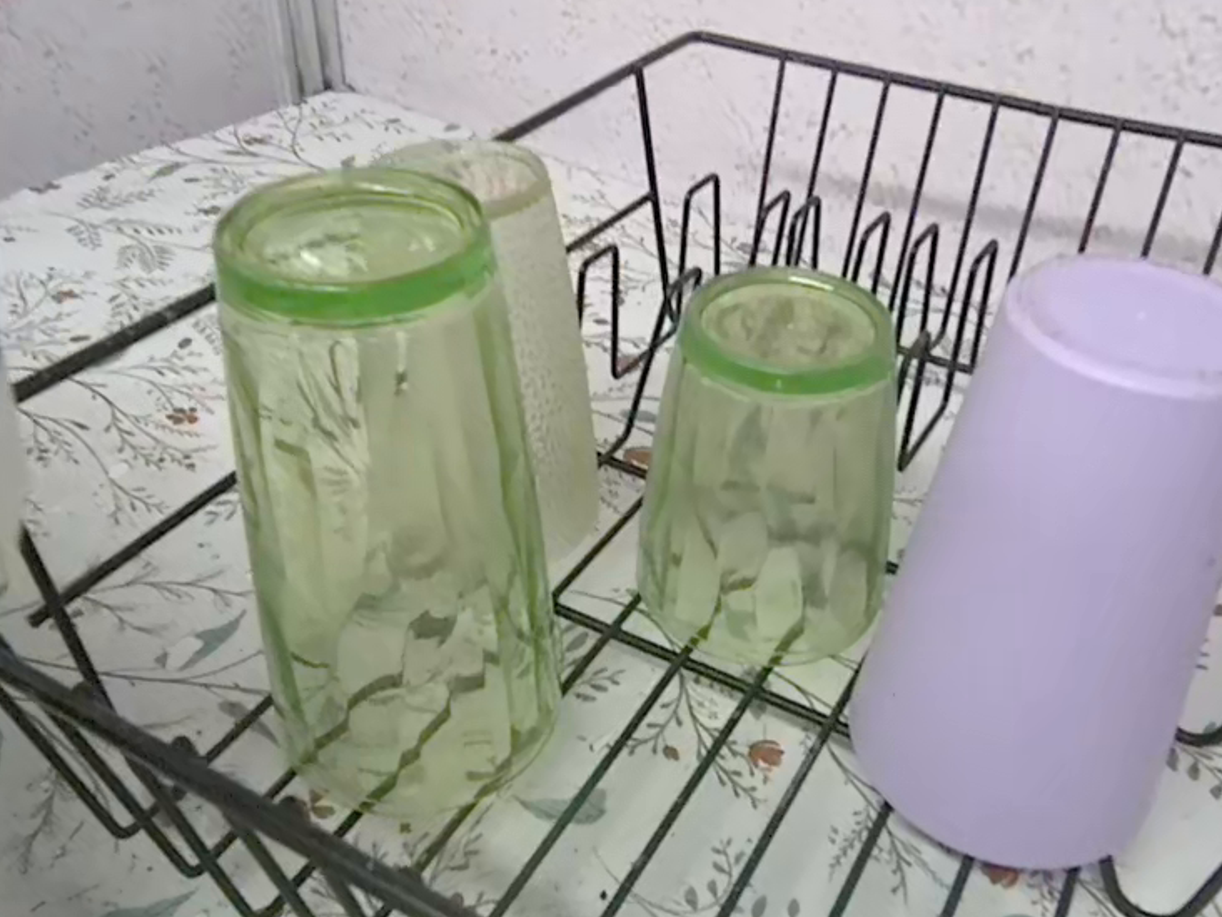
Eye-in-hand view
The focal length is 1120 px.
- Tracing a straight line with your finger from the frosted tumbler at column 765, row 533 toward the lilac tumbler at column 1075, row 533, do you move left or right?
A) left B) right
- B
- Which would a vertical shutter slit moving right-to-left across the frame expose first, the frosted tumbler at column 765, row 533 or the lilac tumbler at column 1075, row 533?
A) the frosted tumbler B) the lilac tumbler
- B
